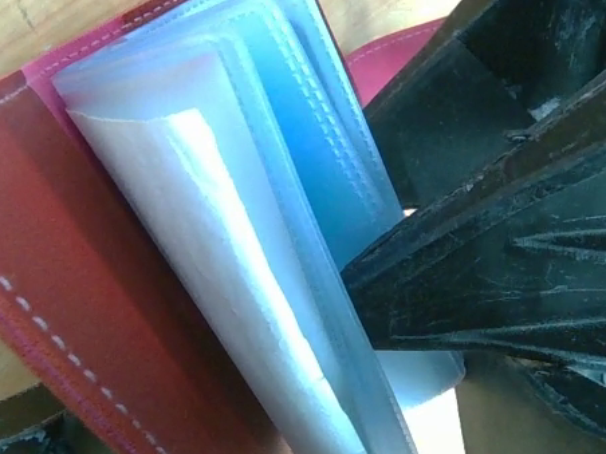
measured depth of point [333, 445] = 95 mm
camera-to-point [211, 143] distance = 75 mm
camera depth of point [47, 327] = 72 mm
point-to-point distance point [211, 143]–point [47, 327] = 30 mm
